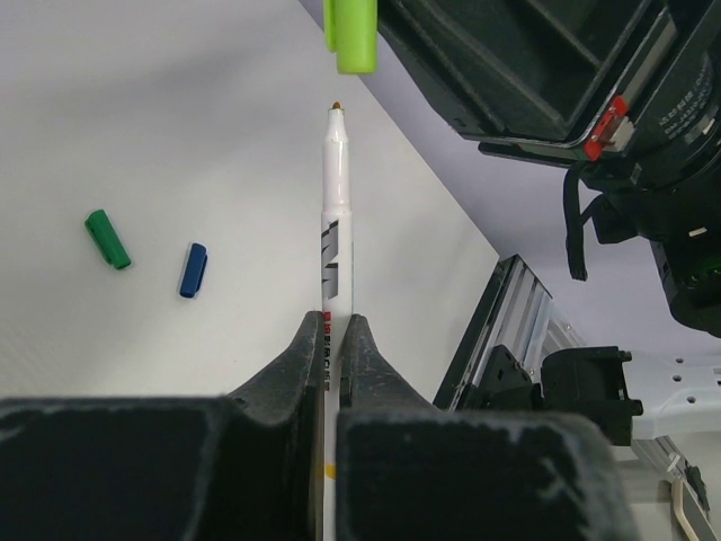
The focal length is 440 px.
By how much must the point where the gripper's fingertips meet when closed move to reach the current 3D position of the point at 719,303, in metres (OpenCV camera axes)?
(0.178, -0.004, 0.067)

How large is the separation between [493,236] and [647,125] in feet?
1.84

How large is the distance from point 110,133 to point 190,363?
7.34 inches

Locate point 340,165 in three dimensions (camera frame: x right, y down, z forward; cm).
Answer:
(-0.5, -3.1, 12.7)

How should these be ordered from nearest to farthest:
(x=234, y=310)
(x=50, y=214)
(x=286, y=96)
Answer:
(x=50, y=214) → (x=234, y=310) → (x=286, y=96)

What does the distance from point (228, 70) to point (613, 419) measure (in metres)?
0.47

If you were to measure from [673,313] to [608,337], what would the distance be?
20.49 inches

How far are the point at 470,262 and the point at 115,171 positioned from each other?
1.406 ft

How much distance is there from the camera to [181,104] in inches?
15.25

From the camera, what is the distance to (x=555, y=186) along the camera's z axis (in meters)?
0.61

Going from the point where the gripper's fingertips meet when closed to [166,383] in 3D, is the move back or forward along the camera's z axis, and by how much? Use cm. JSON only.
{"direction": "forward", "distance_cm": 13.8}

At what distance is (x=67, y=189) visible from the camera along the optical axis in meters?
0.30

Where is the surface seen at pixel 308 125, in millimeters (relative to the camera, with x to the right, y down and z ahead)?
(-56, -163, 487)

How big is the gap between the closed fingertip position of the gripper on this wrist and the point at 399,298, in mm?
324

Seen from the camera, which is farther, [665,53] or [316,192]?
[316,192]

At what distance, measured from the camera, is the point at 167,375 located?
29.0 centimetres

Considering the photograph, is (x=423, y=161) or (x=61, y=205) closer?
(x=61, y=205)

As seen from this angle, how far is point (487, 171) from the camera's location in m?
0.64

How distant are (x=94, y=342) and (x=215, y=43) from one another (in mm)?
328

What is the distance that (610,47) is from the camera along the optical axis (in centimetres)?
12.9

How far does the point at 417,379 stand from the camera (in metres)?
0.44

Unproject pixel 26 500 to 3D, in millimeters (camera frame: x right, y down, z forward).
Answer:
(-23, 16, 30)

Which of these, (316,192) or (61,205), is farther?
(316,192)

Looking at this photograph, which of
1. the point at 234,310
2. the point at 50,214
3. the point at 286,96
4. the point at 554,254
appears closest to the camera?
the point at 50,214

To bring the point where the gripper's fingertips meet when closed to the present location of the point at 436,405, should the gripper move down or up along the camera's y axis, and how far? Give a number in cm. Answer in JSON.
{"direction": "down", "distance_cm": 11.3}

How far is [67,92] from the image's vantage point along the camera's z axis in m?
0.32

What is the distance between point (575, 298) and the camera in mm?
688
